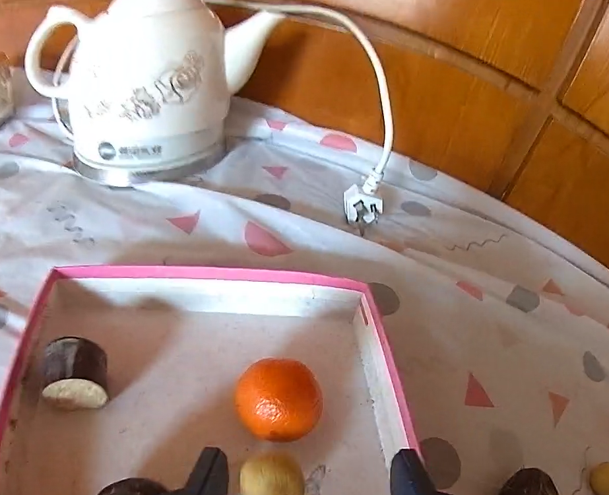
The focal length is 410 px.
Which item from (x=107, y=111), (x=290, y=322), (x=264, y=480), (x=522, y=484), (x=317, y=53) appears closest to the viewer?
(x=264, y=480)

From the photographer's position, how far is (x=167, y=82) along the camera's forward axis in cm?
28.7

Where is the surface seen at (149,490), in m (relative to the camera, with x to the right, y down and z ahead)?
(-0.058, 0.084, 0.119)

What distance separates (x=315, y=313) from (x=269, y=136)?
24.4 cm

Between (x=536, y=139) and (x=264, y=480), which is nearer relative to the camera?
(x=264, y=480)

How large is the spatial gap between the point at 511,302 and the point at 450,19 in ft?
0.898

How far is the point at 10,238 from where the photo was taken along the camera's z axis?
0.827ft

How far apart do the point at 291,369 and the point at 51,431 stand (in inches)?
4.78

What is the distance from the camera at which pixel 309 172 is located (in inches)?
15.48

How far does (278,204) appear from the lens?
0.338 m

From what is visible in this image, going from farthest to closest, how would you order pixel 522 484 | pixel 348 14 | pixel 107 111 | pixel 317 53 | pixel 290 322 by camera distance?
pixel 317 53
pixel 348 14
pixel 107 111
pixel 290 322
pixel 522 484

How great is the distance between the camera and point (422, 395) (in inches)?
8.68

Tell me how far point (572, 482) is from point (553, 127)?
338 mm

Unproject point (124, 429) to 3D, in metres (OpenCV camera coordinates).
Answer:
(-0.086, 0.081, 0.163)

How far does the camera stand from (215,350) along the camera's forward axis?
209 millimetres

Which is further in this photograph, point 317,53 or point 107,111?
point 317,53

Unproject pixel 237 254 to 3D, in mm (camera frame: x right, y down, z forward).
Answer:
(-45, 4, 274)

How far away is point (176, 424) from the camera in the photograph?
172mm

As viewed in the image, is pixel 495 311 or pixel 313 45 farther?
pixel 313 45

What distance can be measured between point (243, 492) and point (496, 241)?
0.337m

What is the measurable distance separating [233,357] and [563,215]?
1.314 ft

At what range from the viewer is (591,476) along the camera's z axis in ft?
0.656

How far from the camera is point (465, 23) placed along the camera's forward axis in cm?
33.1
